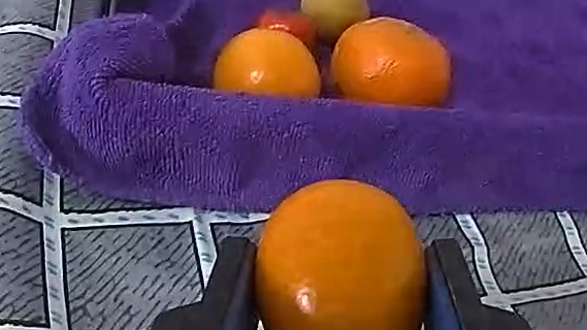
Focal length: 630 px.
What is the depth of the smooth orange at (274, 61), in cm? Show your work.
Actual size: about 3.0 cm
Edges: (217, 58), (315, 64)
Size in pixels = sqrt((315 - 217)^2 + (64 - 58)^2) = 98 px
Distance from the camera = focal length * actual size / size in pixels = 630 * 3.0 / 98 = 19.3 cm
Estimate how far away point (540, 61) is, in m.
0.284
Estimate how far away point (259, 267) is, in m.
0.107
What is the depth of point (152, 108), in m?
0.153
